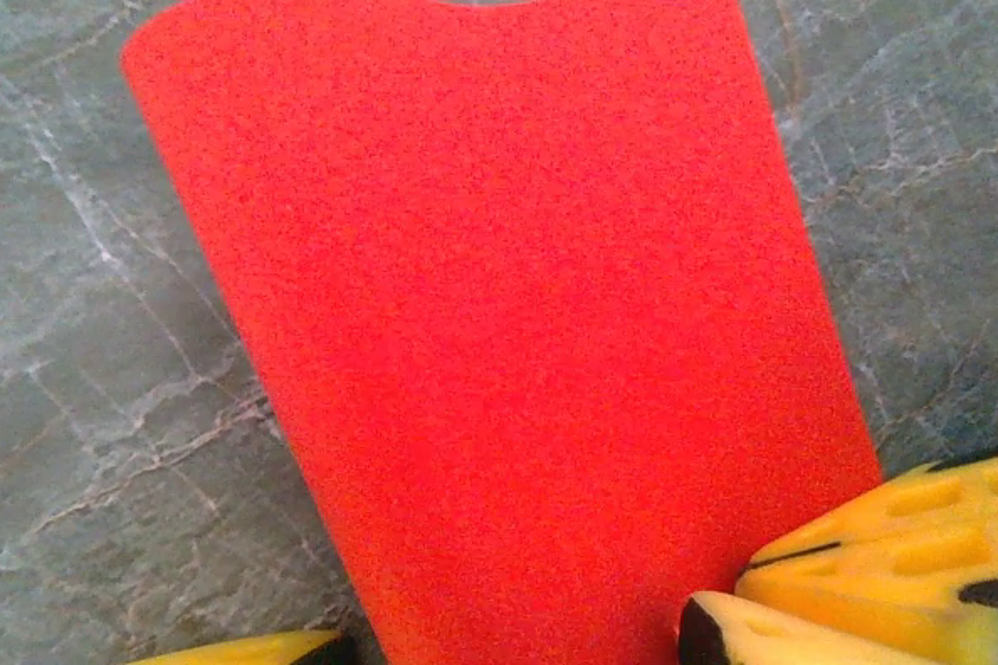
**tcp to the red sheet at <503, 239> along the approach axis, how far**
0.8 inches

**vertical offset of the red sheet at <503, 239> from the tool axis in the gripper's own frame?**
2.0 inches up

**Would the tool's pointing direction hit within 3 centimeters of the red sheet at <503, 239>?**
No

